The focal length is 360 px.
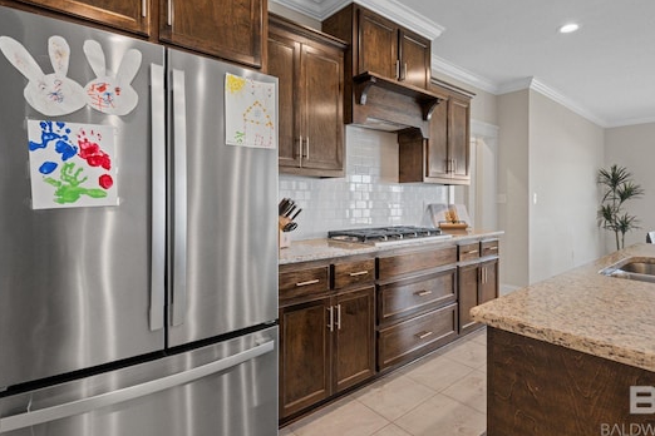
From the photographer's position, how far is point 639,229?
5879mm

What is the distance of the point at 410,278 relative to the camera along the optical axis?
100 inches

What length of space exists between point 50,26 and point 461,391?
105 inches

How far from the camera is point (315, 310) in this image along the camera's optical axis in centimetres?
203

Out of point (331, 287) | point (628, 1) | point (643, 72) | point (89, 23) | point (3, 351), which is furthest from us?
point (643, 72)

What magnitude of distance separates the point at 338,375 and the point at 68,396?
1362 millimetres

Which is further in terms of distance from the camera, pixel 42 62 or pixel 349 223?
pixel 349 223

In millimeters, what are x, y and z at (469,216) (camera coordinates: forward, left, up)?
(4228, -1747, 30)

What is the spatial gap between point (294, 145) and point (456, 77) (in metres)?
2.68

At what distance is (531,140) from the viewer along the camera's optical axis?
4.19 meters

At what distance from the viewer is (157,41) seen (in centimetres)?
144

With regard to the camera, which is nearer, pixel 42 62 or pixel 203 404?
pixel 42 62

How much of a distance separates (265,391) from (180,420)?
0.34 m

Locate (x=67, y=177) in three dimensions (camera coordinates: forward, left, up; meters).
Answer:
(1.12, 0.77, 0.13)

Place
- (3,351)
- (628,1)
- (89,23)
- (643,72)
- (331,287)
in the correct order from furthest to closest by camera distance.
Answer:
(643,72), (628,1), (331,287), (89,23), (3,351)

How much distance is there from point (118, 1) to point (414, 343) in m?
2.56

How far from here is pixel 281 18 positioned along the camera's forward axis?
2136mm

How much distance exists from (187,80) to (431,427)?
2061 millimetres

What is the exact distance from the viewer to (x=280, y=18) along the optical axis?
2.13 meters

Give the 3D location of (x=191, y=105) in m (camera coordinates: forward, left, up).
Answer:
(1.33, 0.49, 0.42)

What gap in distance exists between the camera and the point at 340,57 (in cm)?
251

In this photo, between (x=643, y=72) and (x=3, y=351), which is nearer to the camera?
(x=3, y=351)

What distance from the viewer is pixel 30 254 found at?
43.0 inches
